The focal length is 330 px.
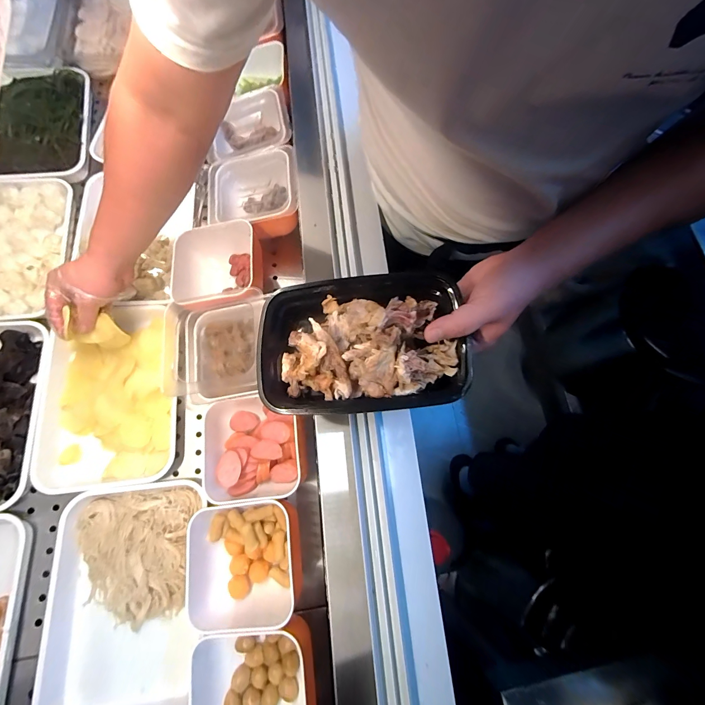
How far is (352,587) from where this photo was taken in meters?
0.38

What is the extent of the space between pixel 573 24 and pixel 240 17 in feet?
0.79

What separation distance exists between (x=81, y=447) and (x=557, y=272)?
726 mm

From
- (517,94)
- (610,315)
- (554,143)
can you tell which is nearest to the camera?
(517,94)

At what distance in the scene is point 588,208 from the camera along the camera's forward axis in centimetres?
31.4

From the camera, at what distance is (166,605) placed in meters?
0.48

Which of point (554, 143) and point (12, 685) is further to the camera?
point (12, 685)

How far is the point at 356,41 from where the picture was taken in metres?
0.22

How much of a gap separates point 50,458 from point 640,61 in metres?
0.82

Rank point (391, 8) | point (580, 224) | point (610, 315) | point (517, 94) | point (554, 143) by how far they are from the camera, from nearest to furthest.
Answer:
point (391, 8) → point (517, 94) → point (554, 143) → point (580, 224) → point (610, 315)

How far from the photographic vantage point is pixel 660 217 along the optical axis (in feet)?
0.98

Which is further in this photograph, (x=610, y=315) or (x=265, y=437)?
(x=610, y=315)

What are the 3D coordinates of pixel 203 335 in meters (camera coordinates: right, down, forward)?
(-0.253, -0.029, 0.550)

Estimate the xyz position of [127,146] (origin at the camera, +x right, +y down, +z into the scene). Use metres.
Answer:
(-0.258, -0.236, 0.373)

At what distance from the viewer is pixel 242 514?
50.2 centimetres

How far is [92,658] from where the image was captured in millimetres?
472

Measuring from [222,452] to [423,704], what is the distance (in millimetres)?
398

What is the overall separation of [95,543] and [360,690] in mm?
424

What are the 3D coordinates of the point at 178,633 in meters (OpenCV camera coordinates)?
(-0.267, 0.431, 0.499)

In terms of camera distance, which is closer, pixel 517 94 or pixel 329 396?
pixel 517 94

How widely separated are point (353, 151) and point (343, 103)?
0.249 ft

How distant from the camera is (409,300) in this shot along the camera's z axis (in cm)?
34.6

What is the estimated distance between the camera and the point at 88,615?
1.580ft
